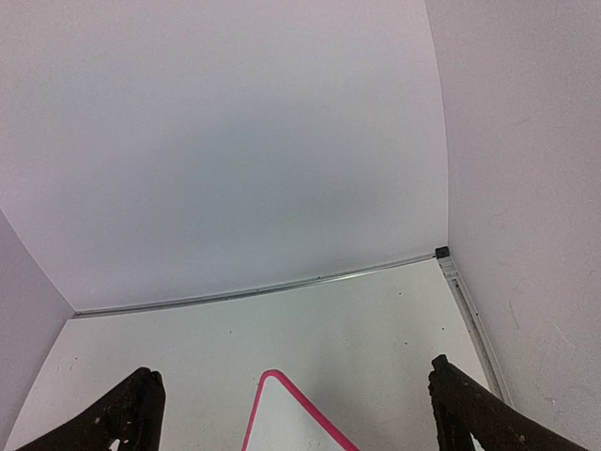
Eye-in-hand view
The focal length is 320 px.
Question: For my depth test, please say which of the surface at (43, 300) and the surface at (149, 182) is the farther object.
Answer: The surface at (43, 300).

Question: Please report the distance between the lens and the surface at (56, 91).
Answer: 500 millimeters.

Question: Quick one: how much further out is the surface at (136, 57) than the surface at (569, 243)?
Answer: 241 millimeters.

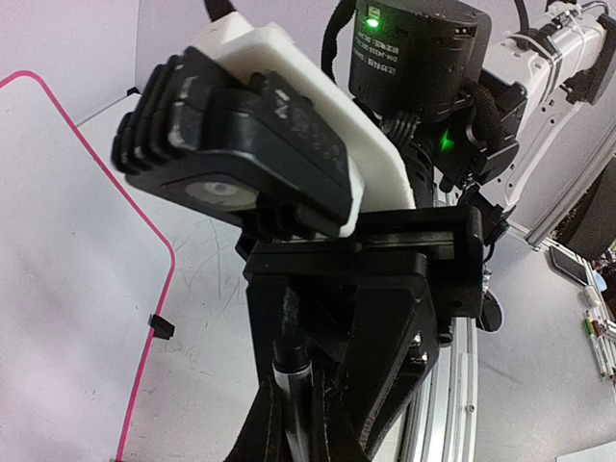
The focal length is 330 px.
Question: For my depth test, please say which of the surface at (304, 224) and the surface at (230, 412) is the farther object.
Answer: The surface at (230, 412).

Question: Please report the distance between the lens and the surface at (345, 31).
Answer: 518 millimeters.

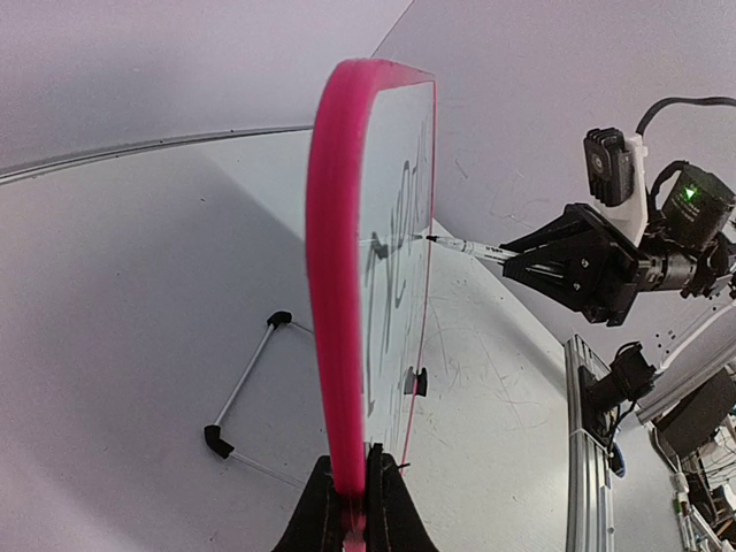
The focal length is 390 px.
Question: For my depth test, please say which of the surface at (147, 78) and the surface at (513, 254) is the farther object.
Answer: The surface at (147, 78).

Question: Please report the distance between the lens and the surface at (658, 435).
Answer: 779 millimeters.

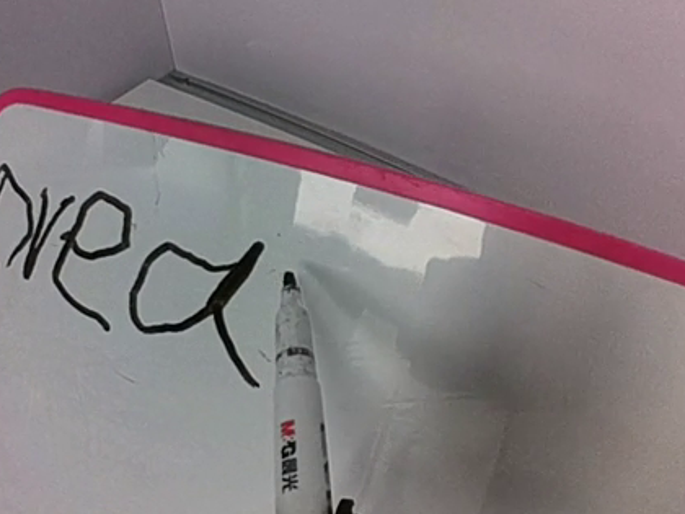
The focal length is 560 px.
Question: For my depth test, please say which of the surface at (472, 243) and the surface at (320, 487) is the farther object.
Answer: The surface at (472, 243).

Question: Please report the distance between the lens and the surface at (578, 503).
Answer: 136 millimeters.

